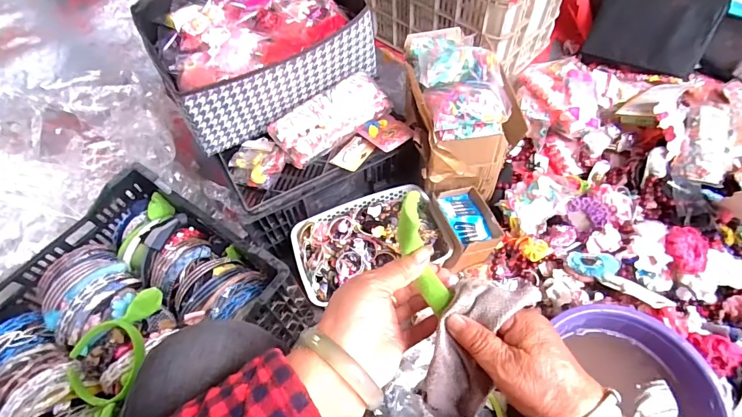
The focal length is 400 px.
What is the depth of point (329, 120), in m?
0.75
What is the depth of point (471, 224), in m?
0.77
